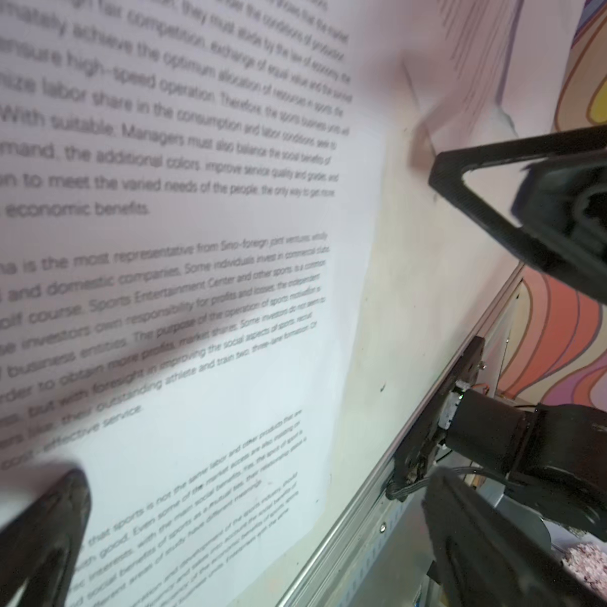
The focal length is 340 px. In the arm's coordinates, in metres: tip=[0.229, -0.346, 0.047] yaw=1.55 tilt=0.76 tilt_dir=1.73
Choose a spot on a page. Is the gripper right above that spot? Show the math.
Page: pixel (73, 190)
Where the gripper would land: (179, 428)
Gap right in the picture ~ -0.024 m
Gap up in the picture ~ 0.075 m
Picture right, in the arm's axes = (cos(yaw), sin(yaw)) = (cos(1.55), sin(1.55)) = (0.021, 1.000)
Picture up, in the arm's axes = (-sin(yaw), cos(yaw)) = (-1.000, 0.021)
Move = gap right * picture right + gap up * picture up = -0.024 * (0.021, 1.000) + 0.075 * (-1.000, 0.021) = (-0.076, -0.022) m
Goal = tip + move = (0.229, -0.346) + (-0.076, -0.022) = (0.153, -0.368) m
Distance to move = sqrt((-0.076)**2 + (-0.022)**2) = 0.079 m
Lined up (within 0.02 m)? 0.079 >= 0.02, so no
